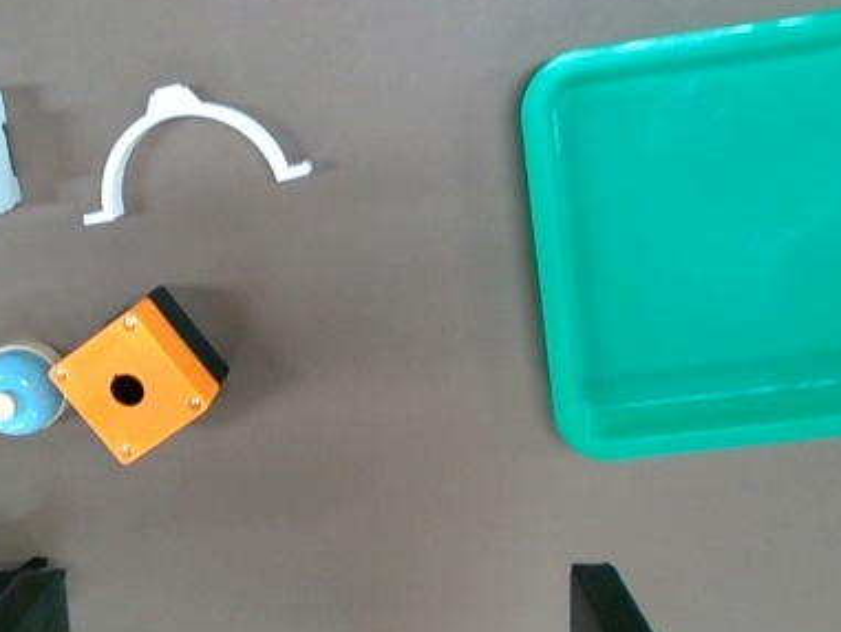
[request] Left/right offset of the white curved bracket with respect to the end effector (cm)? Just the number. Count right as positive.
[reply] -11.3
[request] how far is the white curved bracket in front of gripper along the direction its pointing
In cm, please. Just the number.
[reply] 39.0
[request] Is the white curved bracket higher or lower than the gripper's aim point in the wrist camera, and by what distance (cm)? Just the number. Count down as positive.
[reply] -12.1
